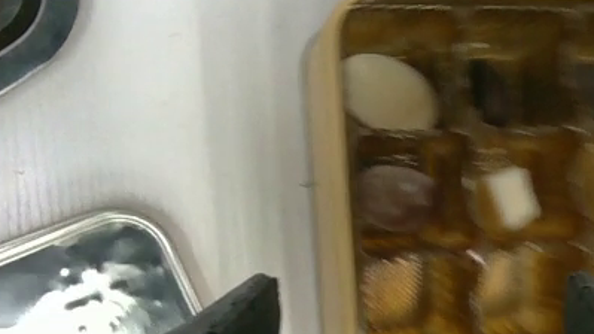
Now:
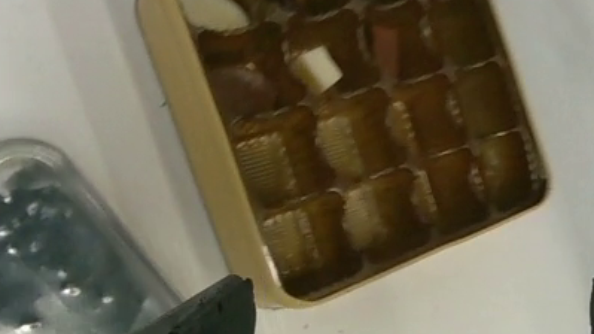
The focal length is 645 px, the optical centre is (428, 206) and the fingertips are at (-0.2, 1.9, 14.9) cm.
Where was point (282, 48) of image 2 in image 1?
[462, 163]
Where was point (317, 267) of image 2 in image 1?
out of view
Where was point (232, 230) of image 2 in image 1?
out of view
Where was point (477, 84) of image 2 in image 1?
out of view
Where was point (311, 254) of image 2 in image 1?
out of view
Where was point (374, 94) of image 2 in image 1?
[568, 250]
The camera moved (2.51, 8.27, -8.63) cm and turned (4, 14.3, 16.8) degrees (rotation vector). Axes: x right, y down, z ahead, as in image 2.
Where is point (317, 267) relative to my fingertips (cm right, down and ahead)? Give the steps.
Same point in image 1: out of view, so can't triangulate
Estimated depth ≈ 32.7 cm
Right of the camera = (x - centre x) · depth / focal length = (317 - 428) · 32.7 / 645 = -5.6 cm
Down from the camera = (y - centre y) · depth / focal length = (267 - 206) · 32.7 / 645 = 3.1 cm
Offset = (right, down, depth) - fingertips = (-5.6, 3.1, 32.7) - (-0.2, 1.9, 14.9) = (-5.4, 1.2, 17.8) cm
If I closed now, would that point be between the fingertips? no
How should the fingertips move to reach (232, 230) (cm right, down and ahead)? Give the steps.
Same point in image 1: out of view, so can't triangulate
Estimated depth ≈ 30.3 cm
Right of the camera = (x - centre x) · depth / focal length = (232 - 428) · 30.3 / 645 = -9.2 cm
Down from the camera = (y - centre y) · depth / focal length = (230 - 206) · 30.3 / 645 = 1.1 cm
Offset = (right, down, depth) - fingertips = (-9.2, 1.1, 30.3) - (-0.2, 1.9, 14.9) = (-9.0, -0.8, 15.4) cm
If I closed now, would that point be between the fingertips? no
